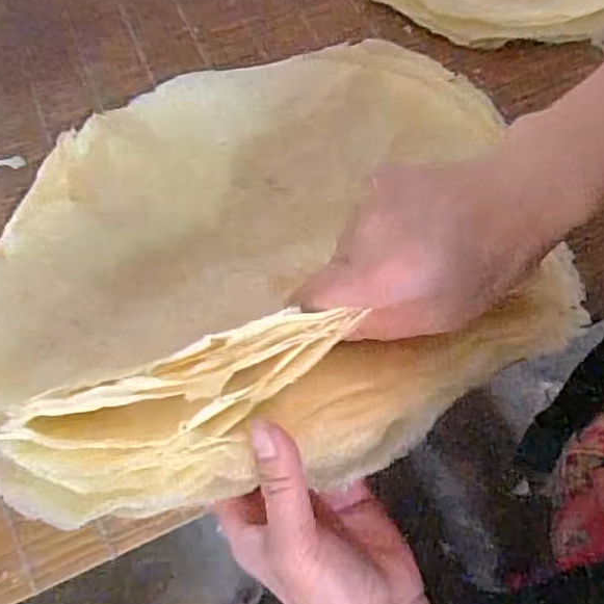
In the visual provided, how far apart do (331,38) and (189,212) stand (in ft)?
0.782

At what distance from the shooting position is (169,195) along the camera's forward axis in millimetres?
501

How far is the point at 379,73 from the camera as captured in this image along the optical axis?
0.498 metres

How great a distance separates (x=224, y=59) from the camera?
629mm

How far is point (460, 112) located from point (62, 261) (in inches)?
11.52

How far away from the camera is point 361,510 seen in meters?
0.339

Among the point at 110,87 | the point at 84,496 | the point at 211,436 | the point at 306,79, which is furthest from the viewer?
the point at 110,87

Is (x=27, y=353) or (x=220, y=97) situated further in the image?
(x=220, y=97)

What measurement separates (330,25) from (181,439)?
1.464 ft

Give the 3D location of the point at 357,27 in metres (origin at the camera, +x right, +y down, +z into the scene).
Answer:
(0.050, -0.249, 0.614)

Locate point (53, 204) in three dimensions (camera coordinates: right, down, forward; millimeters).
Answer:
(-175, -69, 489)

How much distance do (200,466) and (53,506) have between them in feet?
0.314

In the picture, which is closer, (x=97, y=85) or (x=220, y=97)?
(x=220, y=97)

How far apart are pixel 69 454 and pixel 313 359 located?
0.140 m

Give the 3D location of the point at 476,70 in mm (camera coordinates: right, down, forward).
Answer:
(150, -199, 577)

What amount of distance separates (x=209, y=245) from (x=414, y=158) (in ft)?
0.514

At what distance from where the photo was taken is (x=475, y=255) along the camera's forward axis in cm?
26.9

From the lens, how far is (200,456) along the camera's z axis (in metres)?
0.305

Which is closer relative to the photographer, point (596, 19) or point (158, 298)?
point (158, 298)

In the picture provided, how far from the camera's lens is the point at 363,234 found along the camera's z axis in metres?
0.281

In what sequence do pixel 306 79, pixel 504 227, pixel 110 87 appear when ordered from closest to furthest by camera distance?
pixel 504 227 < pixel 306 79 < pixel 110 87

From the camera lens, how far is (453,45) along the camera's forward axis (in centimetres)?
58.6

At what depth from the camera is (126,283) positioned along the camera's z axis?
0.457 meters
